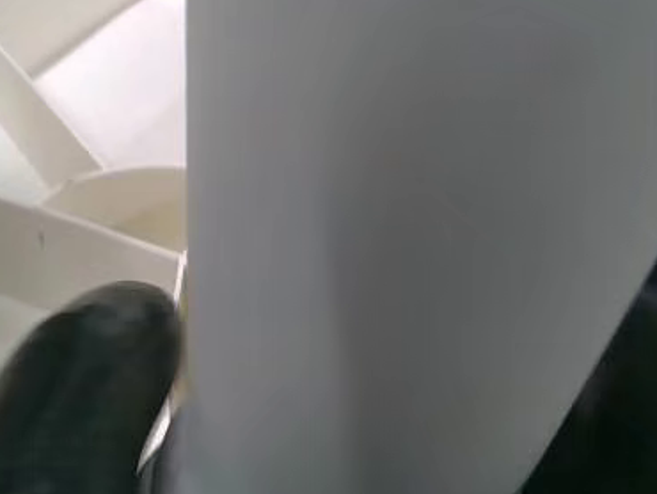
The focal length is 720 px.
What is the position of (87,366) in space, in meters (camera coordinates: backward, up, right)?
(-0.066, -0.011, -0.022)

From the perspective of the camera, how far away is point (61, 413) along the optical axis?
0.061 meters

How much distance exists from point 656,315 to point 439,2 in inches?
1.78

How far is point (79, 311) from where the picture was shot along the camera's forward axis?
72 mm

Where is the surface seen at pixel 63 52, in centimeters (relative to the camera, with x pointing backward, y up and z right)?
(-29.1, 8.1, -11.0)

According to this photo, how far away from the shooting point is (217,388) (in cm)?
6.2

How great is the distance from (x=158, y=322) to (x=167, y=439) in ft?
0.042

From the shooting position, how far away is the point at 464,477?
61 millimetres

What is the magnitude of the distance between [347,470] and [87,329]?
0.029 m

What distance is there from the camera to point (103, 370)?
0.066 metres

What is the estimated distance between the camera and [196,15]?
50 millimetres

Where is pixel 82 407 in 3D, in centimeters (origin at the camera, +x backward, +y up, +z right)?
(-6.2, -1.4, -2.1)

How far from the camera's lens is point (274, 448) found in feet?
0.197

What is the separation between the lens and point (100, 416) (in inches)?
2.42

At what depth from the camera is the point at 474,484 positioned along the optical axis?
62 millimetres

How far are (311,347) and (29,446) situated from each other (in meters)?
0.025
